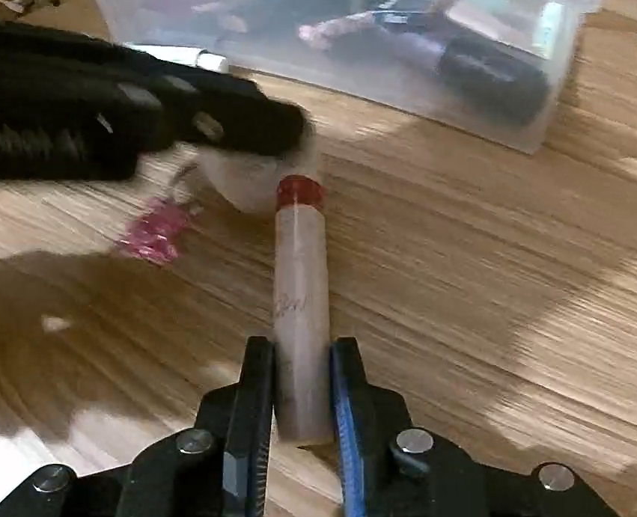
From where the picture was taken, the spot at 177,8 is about 21 cm away.
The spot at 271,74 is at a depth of 22 cm.
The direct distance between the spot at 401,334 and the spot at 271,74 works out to 15 cm.
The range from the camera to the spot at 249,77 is 22 cm.
